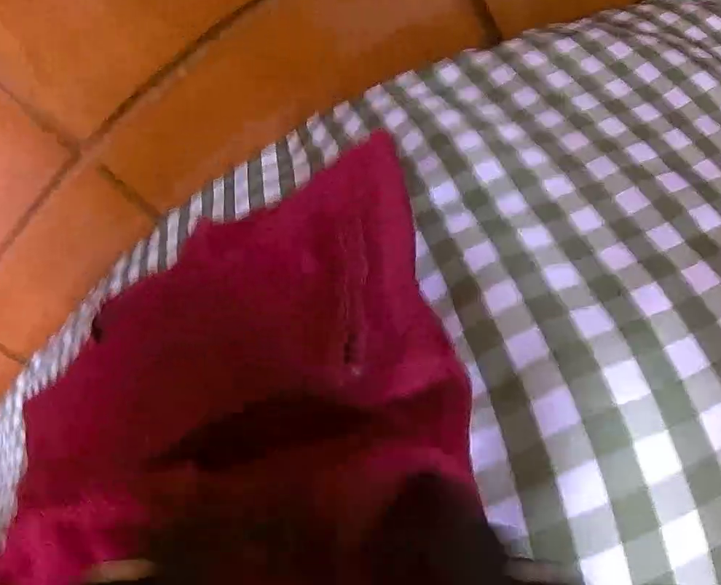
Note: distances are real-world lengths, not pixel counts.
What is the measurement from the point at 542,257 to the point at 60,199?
486 millimetres

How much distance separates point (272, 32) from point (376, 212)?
24.4cm

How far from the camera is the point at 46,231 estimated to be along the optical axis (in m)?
0.443

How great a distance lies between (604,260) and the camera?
0.588 ft

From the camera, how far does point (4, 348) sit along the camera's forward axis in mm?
552

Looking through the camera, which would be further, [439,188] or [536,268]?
[439,188]

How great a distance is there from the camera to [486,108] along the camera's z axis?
280 mm

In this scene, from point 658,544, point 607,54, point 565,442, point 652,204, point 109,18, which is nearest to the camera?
point 658,544

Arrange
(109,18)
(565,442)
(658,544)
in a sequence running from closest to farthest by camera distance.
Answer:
(658,544) → (565,442) → (109,18)

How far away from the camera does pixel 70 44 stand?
0.310 meters

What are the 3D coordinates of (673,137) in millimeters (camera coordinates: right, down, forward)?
(183, -100, 204)

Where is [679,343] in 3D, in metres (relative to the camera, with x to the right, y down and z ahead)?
(0.121, 0.013, 0.137)

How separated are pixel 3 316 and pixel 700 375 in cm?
75.8

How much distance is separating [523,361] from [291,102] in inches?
13.63

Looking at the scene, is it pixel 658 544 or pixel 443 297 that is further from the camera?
pixel 443 297

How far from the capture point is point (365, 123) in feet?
1.074

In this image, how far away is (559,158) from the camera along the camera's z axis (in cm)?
23.1

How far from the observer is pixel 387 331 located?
0.192 m

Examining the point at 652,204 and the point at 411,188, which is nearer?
the point at 652,204

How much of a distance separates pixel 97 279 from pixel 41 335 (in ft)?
0.545

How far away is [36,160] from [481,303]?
47.0cm

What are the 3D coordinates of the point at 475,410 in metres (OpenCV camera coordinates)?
(0.044, 0.043, 0.161)

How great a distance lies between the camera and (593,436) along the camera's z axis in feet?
0.424
